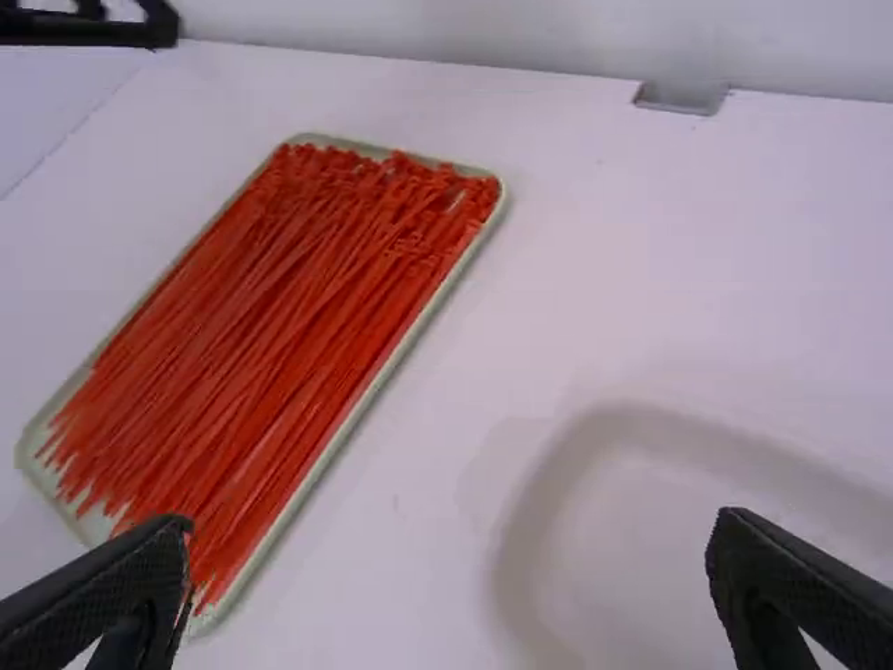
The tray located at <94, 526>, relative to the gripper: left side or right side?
left

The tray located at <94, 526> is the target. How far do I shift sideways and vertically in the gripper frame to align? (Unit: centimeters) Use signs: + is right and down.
(-24.6, 20.6)

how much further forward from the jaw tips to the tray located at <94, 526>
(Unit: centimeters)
20.9

